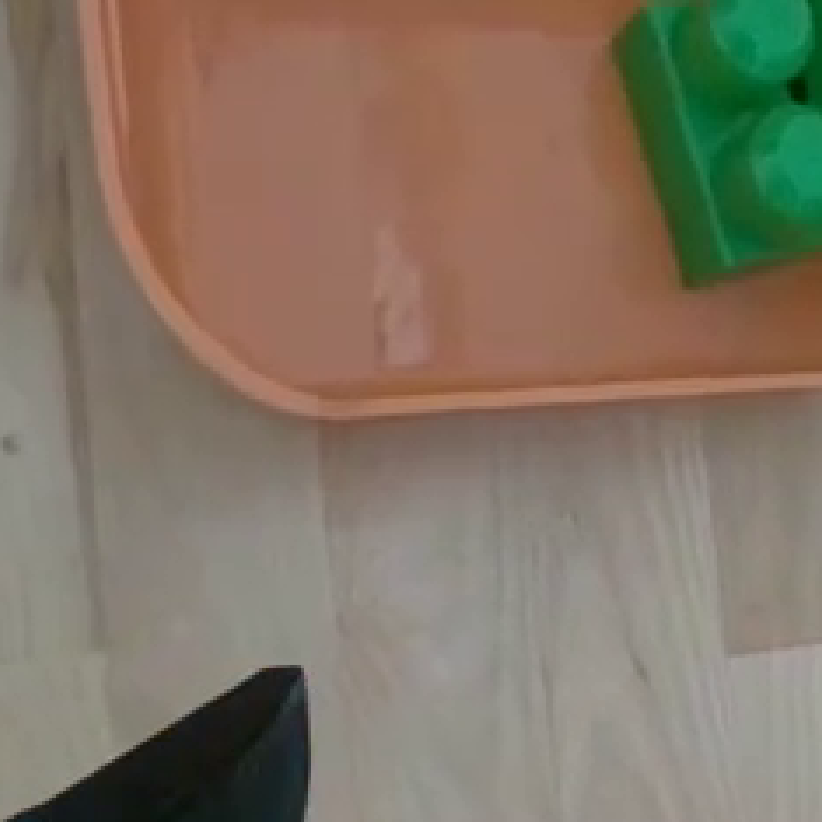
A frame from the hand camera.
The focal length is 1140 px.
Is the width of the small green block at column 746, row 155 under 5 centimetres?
yes
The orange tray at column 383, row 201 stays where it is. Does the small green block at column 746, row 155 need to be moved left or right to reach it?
left
